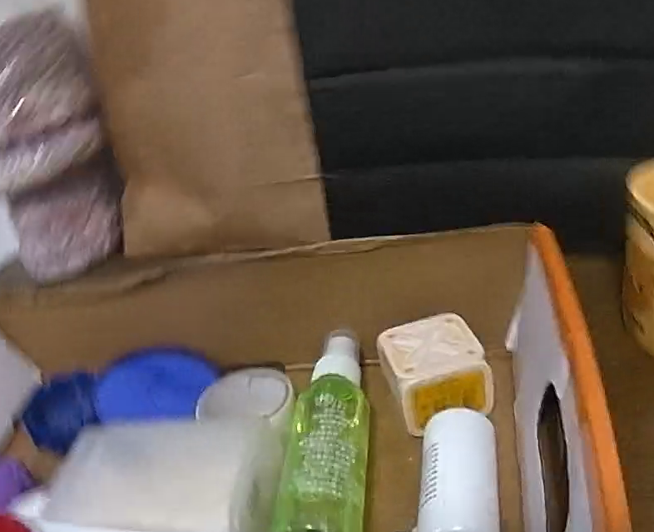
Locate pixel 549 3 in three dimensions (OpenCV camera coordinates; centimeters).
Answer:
(12.2, -15.6, 31.7)

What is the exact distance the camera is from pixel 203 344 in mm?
322

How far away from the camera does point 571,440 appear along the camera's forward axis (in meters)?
0.169

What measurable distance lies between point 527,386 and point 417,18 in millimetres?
227

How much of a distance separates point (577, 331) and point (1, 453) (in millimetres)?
306

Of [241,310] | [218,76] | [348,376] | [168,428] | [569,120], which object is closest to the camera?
[168,428]

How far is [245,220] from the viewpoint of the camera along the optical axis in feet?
1.552

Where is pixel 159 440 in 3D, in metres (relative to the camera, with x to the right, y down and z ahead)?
(-0.065, 0.065, 0.226)

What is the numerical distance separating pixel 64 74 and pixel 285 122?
0.699 feet

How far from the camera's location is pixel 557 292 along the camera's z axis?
0.213 meters

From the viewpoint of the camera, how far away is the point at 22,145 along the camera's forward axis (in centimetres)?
47.2

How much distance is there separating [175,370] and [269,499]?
0.374 feet

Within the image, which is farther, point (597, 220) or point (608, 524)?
point (597, 220)

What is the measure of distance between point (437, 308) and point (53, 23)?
416 mm

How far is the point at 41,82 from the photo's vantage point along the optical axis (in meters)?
0.468

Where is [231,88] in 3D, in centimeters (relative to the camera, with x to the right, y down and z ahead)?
(-7.0, -13.3, 44.3)

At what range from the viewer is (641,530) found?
0.616 feet

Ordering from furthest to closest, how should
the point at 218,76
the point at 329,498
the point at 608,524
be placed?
the point at 218,76
the point at 329,498
the point at 608,524

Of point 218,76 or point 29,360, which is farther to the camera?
point 218,76

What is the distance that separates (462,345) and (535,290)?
39 millimetres

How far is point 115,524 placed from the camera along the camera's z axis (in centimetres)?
19.6

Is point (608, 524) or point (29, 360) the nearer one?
point (608, 524)

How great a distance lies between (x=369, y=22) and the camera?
0.359 meters
